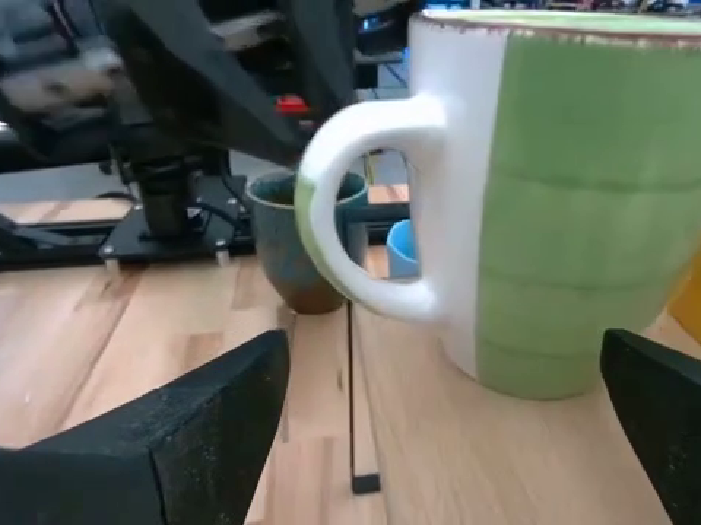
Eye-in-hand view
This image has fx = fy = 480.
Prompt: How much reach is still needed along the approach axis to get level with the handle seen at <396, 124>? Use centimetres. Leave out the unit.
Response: 2.0

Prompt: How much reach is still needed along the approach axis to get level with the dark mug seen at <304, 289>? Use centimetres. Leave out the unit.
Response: 27.0

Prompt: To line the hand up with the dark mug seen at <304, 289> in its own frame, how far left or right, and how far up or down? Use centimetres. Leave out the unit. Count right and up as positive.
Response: (-9.7, -10.3)

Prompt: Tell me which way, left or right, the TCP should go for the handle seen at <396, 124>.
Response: left

